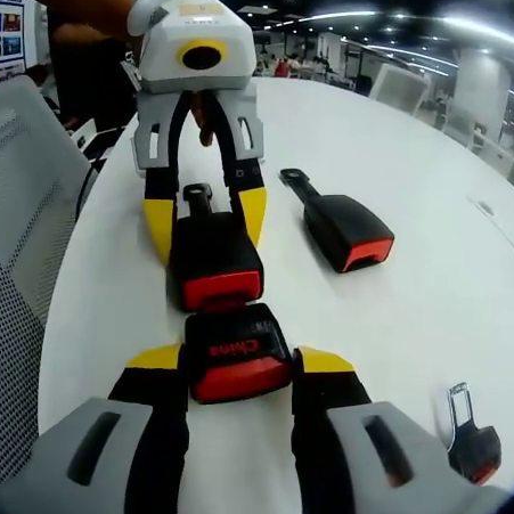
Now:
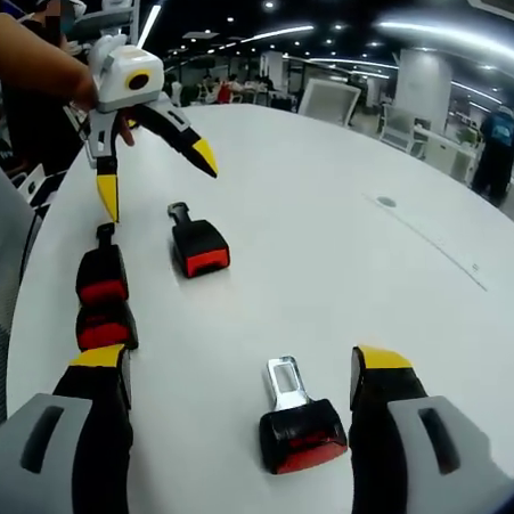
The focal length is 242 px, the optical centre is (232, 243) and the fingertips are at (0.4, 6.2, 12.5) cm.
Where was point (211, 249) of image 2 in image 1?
[377, 237]
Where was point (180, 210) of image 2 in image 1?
[298, 178]
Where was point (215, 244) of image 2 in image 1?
[380, 231]
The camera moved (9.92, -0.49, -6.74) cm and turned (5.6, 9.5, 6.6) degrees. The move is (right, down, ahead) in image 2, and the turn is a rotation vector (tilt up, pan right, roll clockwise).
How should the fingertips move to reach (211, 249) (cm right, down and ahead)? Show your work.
Match in image 1: (377, 237)
Lens distortion: too large to triangulate
Depth by eye ~ 23.7 cm
Right of the camera = (x - centre x) * depth / focal length = (211 - 232) * 23.7 / 242 = -2.1 cm
Down from the camera = (y - centre y) * depth / focal length = (249 - 243) * 23.7 / 242 = 0.6 cm
From the fingertips = (right, down, depth) - fingertips = (-2.1, 0.6, 23.7) - (0.4, 6.2, 12.5) = (-2.5, -5.6, 11.2) cm
Would the fingertips close on that exact spot? no
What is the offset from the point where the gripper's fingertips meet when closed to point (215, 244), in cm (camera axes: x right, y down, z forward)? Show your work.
Match in image 1: (380, 231)
Lens distortion: too large to triangulate
Depth by eye ~ 24.1 cm
Right of the camera = (x - centre x) * depth / focal length = (215 - 232) * 24.1 / 242 = -1.7 cm
Down from the camera = (y - centre y) * depth / focal length = (244 - 243) * 24.1 / 242 = 0.1 cm
From the fingertips = (right, down, depth) - fingertips = (-1.7, 0.1, 24.1) - (0.4, 6.2, 12.5) = (-2.1, -6.1, 11.6) cm
Would the fingertips close on that exact spot? no
